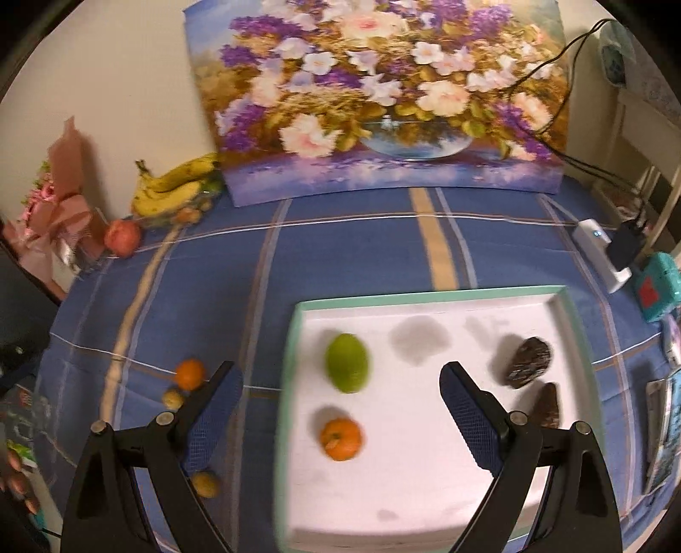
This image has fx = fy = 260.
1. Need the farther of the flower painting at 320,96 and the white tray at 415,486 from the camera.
flower painting
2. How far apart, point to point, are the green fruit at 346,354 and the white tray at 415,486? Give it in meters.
0.130
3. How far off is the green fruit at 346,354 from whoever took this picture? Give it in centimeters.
20.4
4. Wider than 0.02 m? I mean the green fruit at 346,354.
Yep.
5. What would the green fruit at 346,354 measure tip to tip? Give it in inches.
1.9
